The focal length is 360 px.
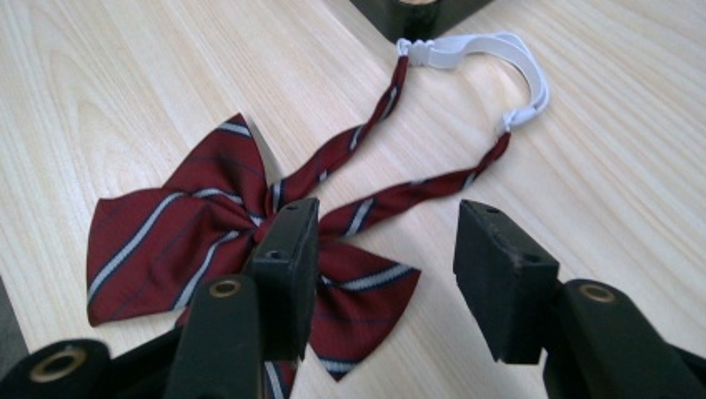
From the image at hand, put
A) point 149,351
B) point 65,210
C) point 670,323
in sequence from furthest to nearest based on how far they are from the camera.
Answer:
point 65,210, point 670,323, point 149,351

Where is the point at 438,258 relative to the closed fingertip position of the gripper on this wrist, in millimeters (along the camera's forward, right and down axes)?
(55, 31, 19)

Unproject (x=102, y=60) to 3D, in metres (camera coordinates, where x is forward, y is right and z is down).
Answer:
(0.207, -0.144, -0.081)

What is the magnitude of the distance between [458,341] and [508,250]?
0.319ft

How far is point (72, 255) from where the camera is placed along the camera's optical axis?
0.174m

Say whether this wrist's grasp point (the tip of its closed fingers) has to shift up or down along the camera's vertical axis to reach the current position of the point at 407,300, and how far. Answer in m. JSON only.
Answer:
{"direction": "down", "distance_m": 0.034}

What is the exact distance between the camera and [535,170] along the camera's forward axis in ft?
0.583

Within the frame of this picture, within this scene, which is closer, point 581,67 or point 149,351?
point 149,351

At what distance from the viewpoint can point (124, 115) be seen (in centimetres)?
19.6

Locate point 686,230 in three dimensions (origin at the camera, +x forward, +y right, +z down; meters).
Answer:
(0.166, 0.156, 0.014)

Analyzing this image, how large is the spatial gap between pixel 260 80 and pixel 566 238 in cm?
17.5

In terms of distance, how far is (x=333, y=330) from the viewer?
6.03 inches

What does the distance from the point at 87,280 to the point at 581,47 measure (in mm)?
274

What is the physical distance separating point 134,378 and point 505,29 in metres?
0.226

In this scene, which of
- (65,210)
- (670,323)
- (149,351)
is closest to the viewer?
(149,351)

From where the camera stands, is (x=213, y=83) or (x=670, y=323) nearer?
(x=670, y=323)

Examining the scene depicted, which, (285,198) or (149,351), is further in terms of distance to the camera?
(285,198)

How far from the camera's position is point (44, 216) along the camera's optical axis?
0.591 ft

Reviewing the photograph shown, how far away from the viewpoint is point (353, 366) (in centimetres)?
15.2

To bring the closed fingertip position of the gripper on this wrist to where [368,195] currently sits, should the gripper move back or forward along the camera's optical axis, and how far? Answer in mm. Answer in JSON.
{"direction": "forward", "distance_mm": 65}

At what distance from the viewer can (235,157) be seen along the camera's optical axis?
0.572 feet

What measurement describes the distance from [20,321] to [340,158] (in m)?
0.166

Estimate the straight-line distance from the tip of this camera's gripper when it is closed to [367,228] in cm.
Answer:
6.0

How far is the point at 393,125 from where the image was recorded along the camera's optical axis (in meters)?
0.188

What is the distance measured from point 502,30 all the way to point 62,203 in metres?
0.252

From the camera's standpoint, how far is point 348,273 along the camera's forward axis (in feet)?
0.495

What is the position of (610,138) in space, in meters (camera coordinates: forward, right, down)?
(0.181, 0.130, -0.031)
